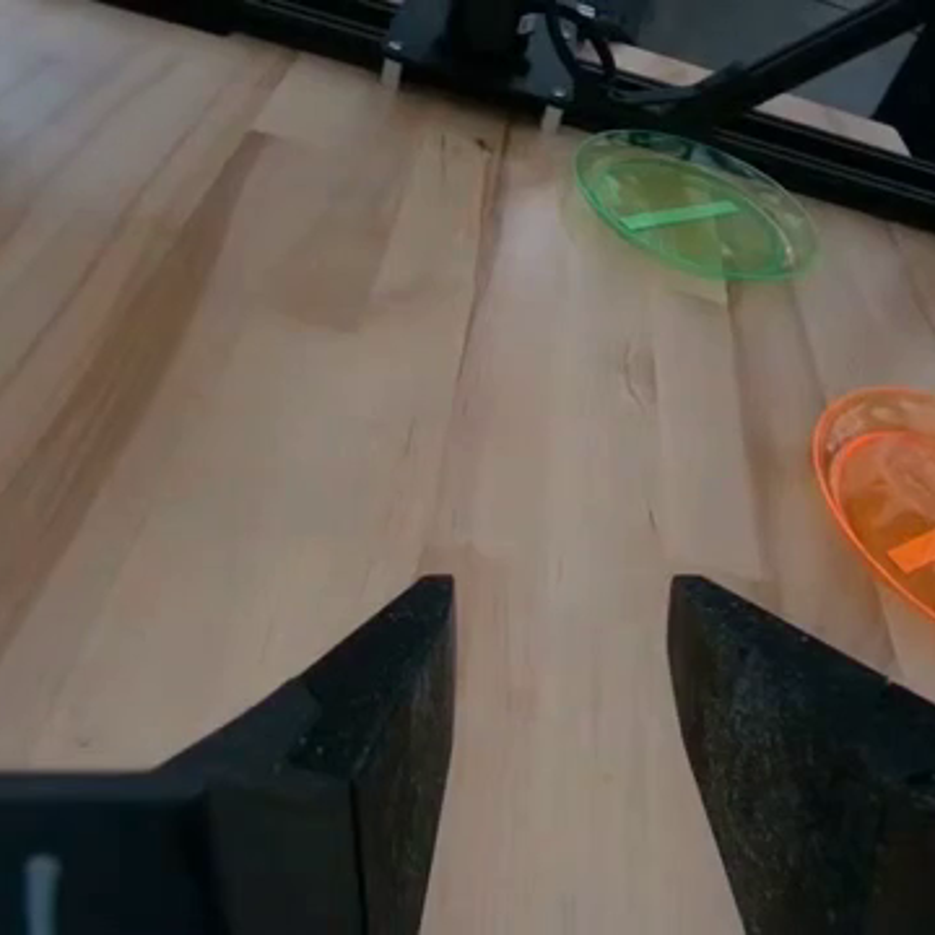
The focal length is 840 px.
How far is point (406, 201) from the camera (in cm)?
45.1
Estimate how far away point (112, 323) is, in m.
0.34
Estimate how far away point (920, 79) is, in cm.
108.9
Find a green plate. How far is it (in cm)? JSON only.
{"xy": [694, 203], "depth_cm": 52.7}
